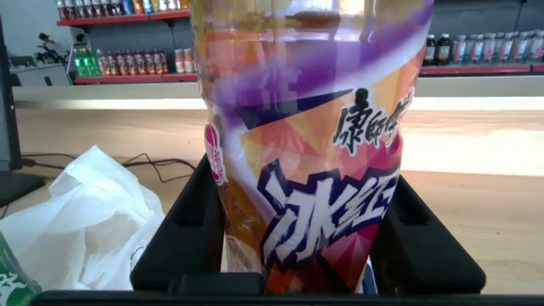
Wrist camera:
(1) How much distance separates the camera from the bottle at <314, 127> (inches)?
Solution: 2.5 inches
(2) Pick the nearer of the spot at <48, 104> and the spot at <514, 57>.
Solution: the spot at <48, 104>
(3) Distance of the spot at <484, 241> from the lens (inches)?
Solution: 14.9 inches
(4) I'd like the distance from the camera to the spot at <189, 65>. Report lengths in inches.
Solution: 76.0 inches
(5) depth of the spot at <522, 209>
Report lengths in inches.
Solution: 17.0 inches
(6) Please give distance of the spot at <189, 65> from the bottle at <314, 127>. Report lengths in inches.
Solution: 80.5 inches
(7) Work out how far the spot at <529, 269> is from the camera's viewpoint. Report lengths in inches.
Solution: 13.3 inches
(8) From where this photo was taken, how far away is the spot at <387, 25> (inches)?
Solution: 2.3 inches
